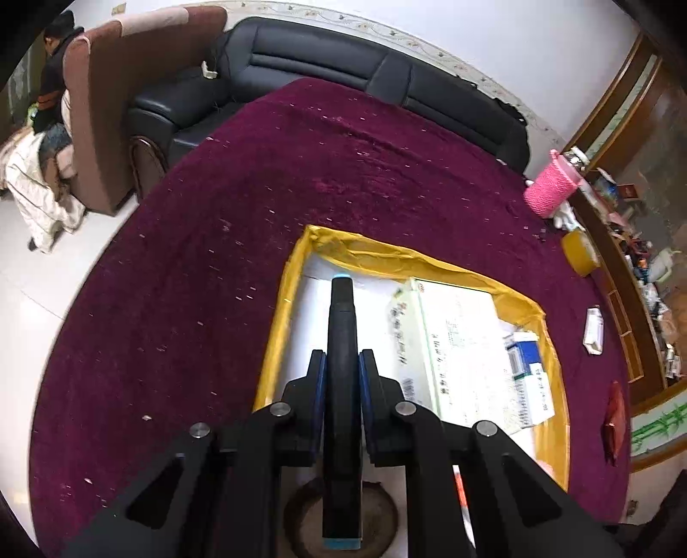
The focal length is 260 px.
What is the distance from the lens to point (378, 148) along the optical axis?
0.320 meters

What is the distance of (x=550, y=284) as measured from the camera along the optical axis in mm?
314

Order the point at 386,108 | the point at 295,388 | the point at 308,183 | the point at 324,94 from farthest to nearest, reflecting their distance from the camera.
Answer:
the point at 386,108, the point at 324,94, the point at 308,183, the point at 295,388

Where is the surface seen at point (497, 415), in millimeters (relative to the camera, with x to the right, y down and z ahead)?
(88, 72, 120)

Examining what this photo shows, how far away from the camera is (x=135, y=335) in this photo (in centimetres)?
11.5

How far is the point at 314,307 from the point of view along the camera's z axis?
0.540ft

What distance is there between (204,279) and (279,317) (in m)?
0.072

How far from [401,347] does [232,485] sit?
12.1 centimetres

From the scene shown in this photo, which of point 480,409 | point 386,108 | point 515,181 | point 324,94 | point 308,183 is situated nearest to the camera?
point 480,409

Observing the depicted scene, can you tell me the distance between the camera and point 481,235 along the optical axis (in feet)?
0.961

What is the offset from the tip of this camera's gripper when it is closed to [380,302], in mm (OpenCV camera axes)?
(26, -25, 50)

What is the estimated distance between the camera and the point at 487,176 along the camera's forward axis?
16.68 inches

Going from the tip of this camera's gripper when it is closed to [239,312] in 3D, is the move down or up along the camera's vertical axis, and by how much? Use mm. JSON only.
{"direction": "up", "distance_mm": 21}

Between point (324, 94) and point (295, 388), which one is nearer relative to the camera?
point (295, 388)

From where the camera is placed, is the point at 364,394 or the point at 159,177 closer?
the point at 364,394

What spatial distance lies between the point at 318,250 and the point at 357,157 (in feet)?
0.628

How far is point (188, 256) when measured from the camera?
153 mm

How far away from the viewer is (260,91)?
0.945 m

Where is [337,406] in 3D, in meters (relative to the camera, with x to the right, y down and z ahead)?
(-0.002, 0.046, 0.096)

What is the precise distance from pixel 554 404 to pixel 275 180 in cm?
31.2

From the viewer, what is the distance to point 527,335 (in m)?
0.174

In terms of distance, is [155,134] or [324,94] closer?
[324,94]

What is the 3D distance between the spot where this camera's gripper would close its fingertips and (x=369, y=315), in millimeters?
50

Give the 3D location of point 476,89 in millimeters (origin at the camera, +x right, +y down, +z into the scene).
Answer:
(764, -1136, 1034)

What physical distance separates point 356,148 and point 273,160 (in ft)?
0.392

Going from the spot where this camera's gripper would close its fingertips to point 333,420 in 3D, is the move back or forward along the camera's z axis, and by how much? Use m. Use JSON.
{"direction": "back", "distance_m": 0.039}
